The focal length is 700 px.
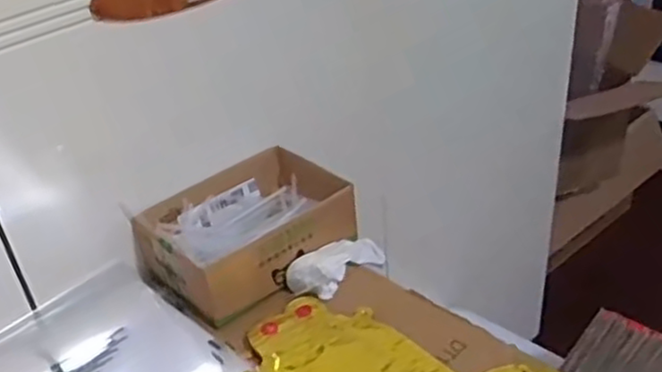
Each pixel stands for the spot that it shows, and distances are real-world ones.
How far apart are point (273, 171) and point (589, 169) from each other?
110.2 cm

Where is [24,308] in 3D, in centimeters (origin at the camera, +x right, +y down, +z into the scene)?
(-28.3, 11.4, 65.0)

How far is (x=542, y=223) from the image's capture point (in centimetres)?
145.5

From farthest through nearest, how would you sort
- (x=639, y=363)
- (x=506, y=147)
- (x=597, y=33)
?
(x=597, y=33) → (x=506, y=147) → (x=639, y=363)

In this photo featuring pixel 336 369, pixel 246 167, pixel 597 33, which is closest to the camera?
pixel 336 369

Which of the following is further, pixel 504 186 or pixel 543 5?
pixel 504 186

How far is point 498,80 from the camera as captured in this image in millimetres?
1328

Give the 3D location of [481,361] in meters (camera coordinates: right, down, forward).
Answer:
(0.127, 0.149, 0.595)

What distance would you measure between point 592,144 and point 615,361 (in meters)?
0.793

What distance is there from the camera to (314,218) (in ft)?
2.253

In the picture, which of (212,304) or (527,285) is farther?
(527,285)

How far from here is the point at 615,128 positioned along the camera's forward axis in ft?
5.142

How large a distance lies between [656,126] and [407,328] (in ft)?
5.639

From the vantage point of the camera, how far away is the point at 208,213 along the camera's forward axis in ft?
2.440

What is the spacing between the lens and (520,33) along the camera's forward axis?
1.273 metres

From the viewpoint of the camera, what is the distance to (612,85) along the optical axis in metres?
1.613

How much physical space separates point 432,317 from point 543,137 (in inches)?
32.42

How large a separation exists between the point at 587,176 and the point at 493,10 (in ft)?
1.938

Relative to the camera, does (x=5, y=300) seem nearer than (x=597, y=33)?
Yes

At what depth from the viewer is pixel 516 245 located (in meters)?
1.453

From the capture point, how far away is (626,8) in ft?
5.324

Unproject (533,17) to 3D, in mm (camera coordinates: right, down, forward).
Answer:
(361, -300, 1253)

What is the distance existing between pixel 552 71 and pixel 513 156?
0.184m
